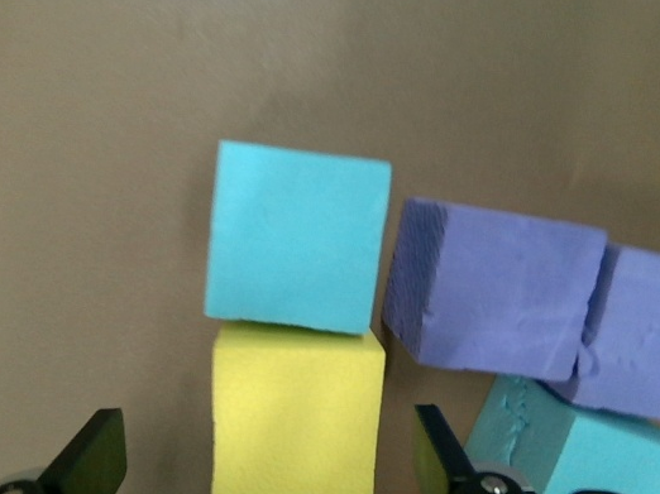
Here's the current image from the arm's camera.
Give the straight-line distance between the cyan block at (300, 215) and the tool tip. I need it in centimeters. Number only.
6.7

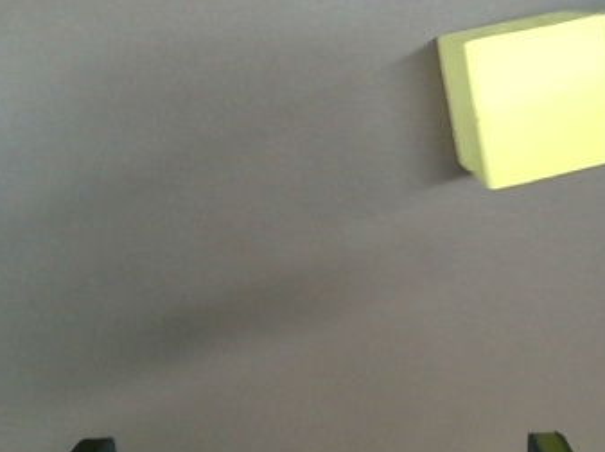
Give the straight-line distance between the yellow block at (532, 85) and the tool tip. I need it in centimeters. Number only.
17.0

